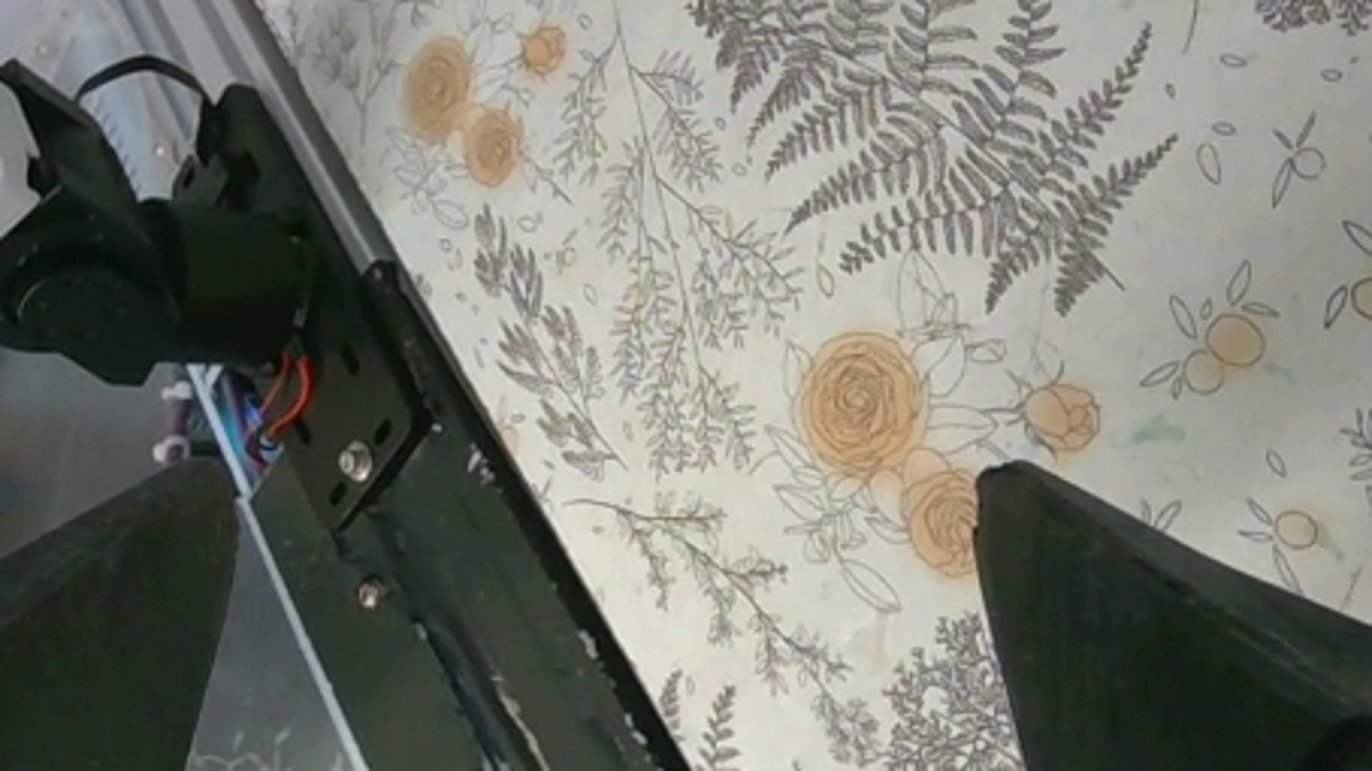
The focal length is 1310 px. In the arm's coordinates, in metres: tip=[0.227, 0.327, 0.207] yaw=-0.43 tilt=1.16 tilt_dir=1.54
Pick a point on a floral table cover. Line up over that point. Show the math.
Floral table cover: at (923, 146)
Spot straight below the gripper: (1207, 489)
Error right in the picture ≈ -0.067 m
Error up in the picture ≈ 0.091 m
Picture right, in the arm's axes = (cos(yaw), sin(yaw)) = (cos(-0.43), sin(-0.43)) = (0.909, -0.417)
Picture up, in the arm's axes = (-sin(yaw), cos(yaw)) = (0.417, 0.909)
Move = error right * picture right + error up * picture up = -0.067 * (0.909, -0.417) + 0.091 * (0.417, 0.909) = (-0.023, 0.111) m
Goal = tip + move = (0.227, 0.327) + (-0.023, 0.111) = (0.204, 0.438) m
Length of the move = sqrt((-0.023)^2 + 0.111^2) = 0.113 m
Lined up to begin with (within 0.02 m)? 0.113 >= 0.02, so no
